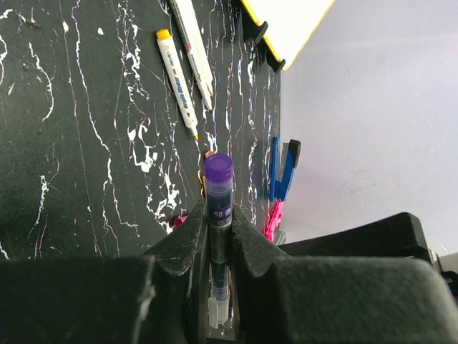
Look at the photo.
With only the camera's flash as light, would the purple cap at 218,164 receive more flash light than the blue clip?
yes
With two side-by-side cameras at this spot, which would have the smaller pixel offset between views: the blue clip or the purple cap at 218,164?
the blue clip
